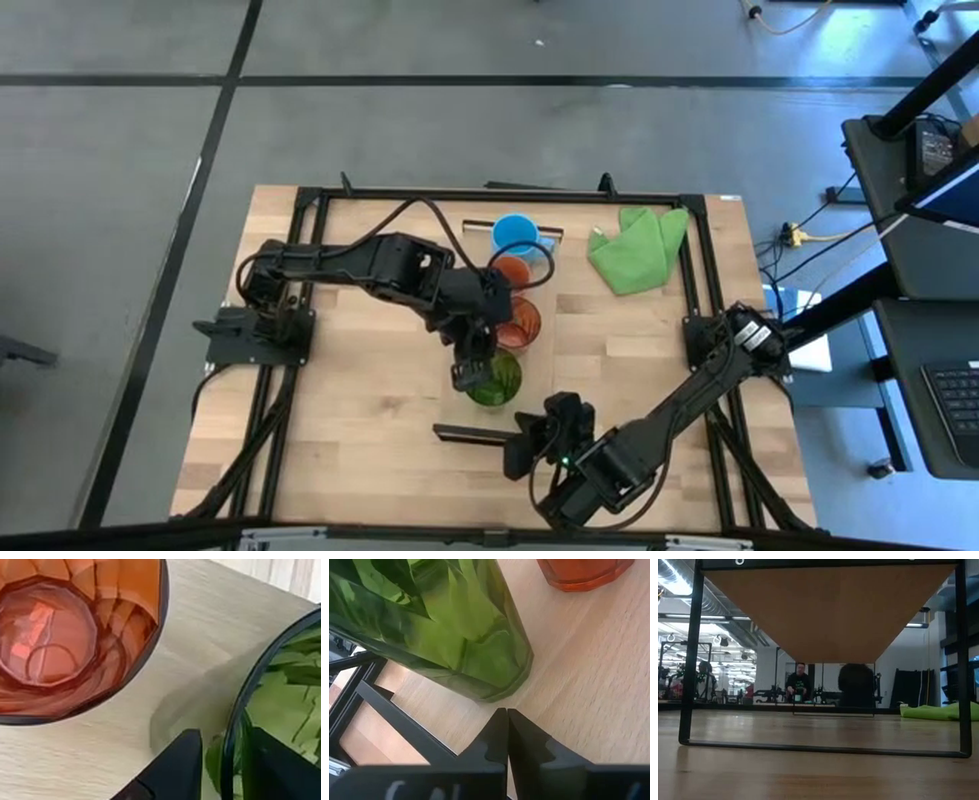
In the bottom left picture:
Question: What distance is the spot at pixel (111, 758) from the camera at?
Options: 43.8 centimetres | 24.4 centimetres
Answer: 24.4 centimetres

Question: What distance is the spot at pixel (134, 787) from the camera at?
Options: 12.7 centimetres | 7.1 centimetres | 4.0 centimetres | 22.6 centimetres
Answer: 7.1 centimetres

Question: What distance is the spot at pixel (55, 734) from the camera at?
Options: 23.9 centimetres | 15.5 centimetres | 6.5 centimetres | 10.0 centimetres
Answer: 23.9 centimetres

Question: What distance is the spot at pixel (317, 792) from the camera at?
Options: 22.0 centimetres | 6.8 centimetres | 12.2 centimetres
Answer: 6.8 centimetres

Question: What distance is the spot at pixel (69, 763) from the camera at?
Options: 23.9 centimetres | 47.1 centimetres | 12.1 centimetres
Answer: 23.9 centimetres

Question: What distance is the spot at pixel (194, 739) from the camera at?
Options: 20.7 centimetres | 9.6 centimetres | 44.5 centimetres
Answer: 9.6 centimetres

